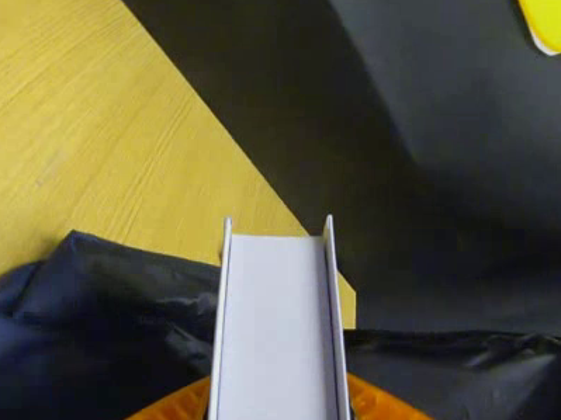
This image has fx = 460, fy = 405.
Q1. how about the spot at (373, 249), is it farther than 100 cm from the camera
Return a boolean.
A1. False

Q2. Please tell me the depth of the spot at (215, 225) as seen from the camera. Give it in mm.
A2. Along the camera's viewing axis, the spot at (215, 225) is 417 mm out.

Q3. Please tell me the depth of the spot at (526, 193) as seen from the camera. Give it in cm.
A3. The z-distance from the camera to the spot at (526, 193) is 43.6 cm.

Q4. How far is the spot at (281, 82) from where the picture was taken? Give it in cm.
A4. The depth of the spot at (281, 82) is 40.9 cm.

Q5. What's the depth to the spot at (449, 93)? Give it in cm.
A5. The distance between the lens and the spot at (449, 93) is 38.5 cm.

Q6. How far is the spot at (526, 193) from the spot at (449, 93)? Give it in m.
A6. The distance separating the spot at (526, 193) and the spot at (449, 93) is roughly 0.160 m.

